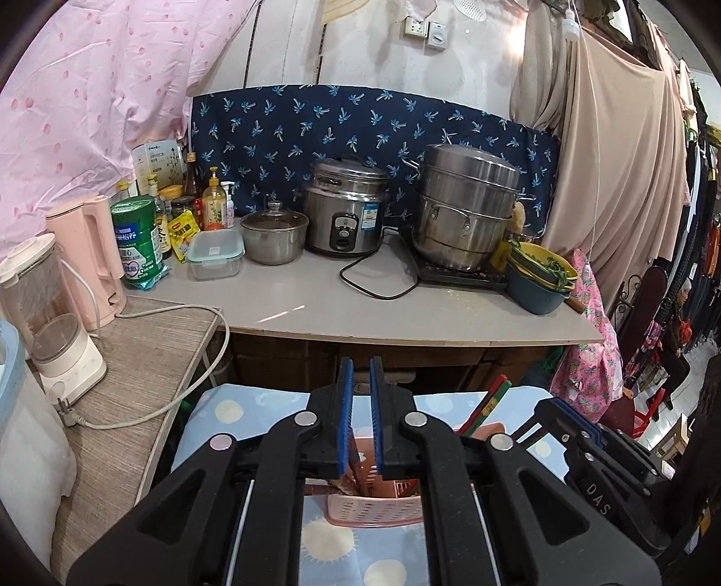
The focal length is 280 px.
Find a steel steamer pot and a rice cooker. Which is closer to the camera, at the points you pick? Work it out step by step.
Steel steamer pot: at (467, 188), depth ≈ 60.5 cm
Rice cooker: at (346, 194), depth ≈ 68.7 cm
Depths: 60.5 < 68.7
Answer: steel steamer pot
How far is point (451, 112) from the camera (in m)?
0.794
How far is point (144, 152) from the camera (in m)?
0.574
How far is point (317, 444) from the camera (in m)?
0.069
